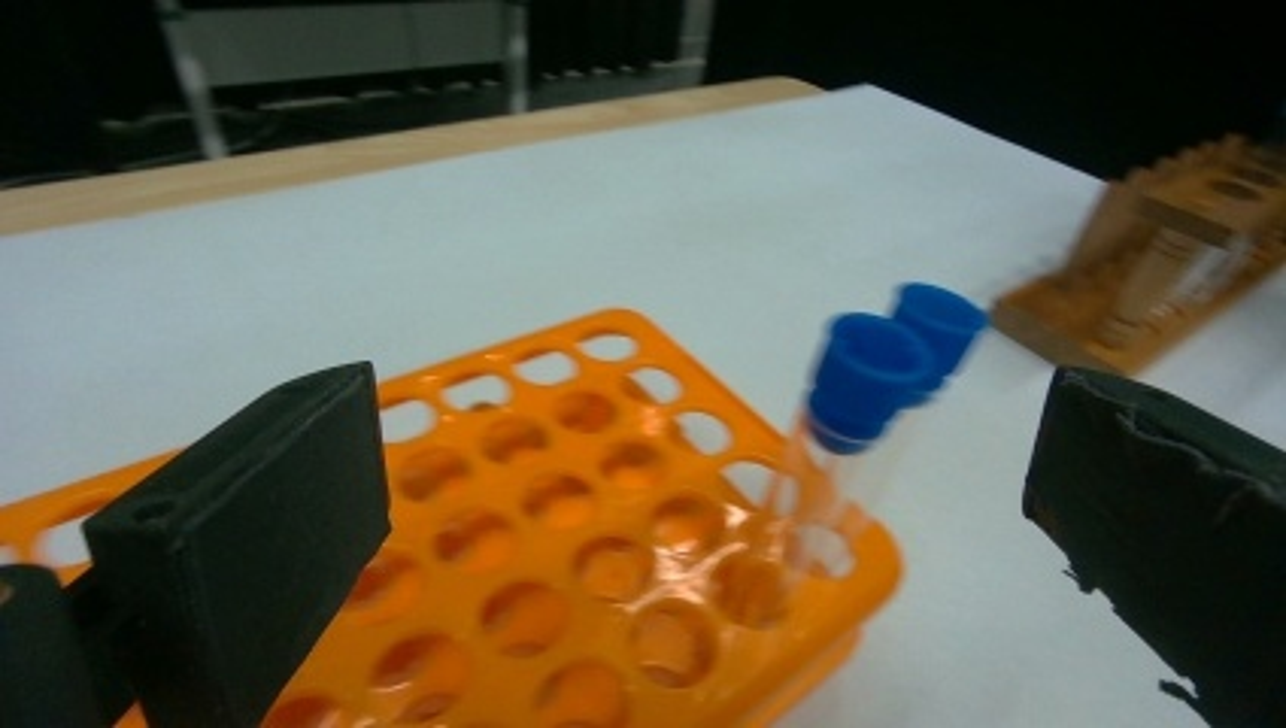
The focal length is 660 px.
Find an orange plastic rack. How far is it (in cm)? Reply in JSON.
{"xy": [541, 611], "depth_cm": 14.1}
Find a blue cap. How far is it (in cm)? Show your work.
Pixel: (878, 359)
Opposite edges: (844, 452), (890, 320)
Apparent size = √((890 - 844)² + (452 - 320)²) = 140 px
True size ≈ 2.3 cm
Depth = focal length · true size / apparent size = 660 · 2.3 / 140 = 10.8 cm
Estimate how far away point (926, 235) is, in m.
0.402
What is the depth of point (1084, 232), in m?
0.325
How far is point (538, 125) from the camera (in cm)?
51.5
